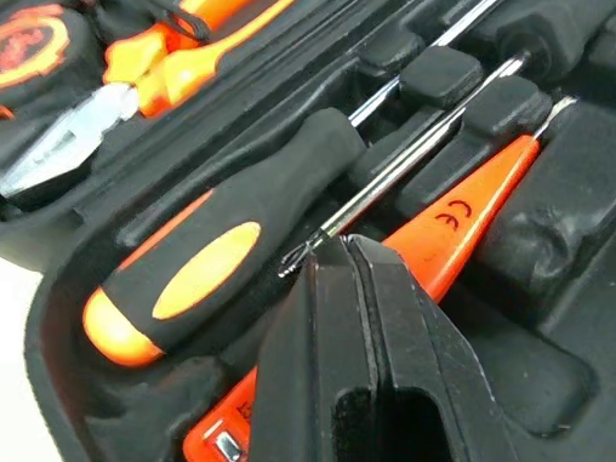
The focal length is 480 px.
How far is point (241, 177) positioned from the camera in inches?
4.58

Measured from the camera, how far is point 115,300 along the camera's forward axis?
0.103 metres

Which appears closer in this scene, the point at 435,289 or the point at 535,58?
the point at 435,289

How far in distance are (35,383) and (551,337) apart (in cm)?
10.4

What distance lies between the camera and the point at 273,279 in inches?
4.49

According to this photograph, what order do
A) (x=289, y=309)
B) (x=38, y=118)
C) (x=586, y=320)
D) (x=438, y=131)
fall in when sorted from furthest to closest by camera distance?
(x=38, y=118) > (x=438, y=131) > (x=586, y=320) > (x=289, y=309)

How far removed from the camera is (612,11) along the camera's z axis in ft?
0.425

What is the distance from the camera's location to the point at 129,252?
0.117 metres

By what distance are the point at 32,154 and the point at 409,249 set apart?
0.366 ft

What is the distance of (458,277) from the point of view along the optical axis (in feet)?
0.359

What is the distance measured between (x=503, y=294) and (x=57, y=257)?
0.101 meters

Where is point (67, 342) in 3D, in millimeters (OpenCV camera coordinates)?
(-53, 25, 105)

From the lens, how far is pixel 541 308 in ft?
0.325

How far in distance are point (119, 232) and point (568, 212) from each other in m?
0.101

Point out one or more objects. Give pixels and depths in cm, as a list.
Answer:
- small orange screwdriver (431, 238): 9.9 cm

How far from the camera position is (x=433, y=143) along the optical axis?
11.8 centimetres

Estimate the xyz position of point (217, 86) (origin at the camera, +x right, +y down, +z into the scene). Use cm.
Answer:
(-2.5, -4.0, 13.2)

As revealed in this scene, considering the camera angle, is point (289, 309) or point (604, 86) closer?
point (289, 309)
